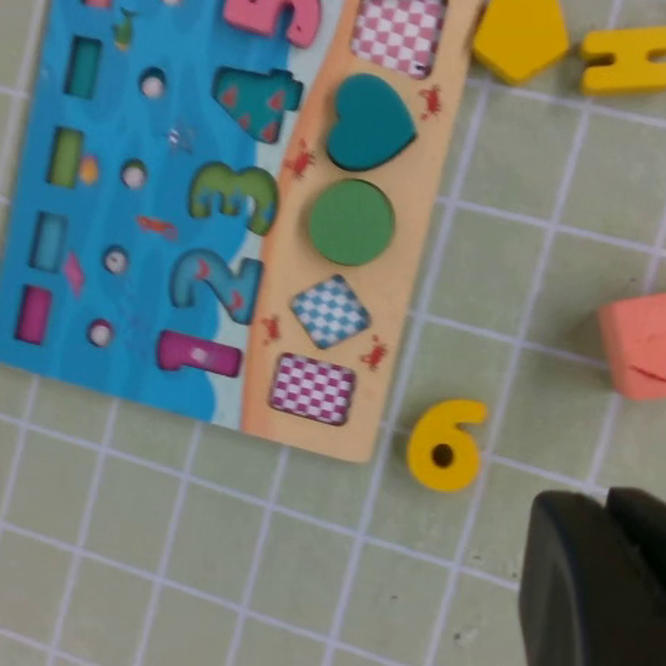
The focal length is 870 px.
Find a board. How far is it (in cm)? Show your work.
Location: (224, 199)
Endpoints: (26, 135), (425, 225)
Size in the image = √((425 - 26)² + (225 - 135)²) = 409 px
Actual size ≈ 18.1 cm
Depth = focal length · actual size / size in the image = 870 · 18.1 / 409 = 38.5 cm
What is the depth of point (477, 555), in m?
0.354
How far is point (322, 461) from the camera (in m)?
0.367
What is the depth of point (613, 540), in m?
0.098
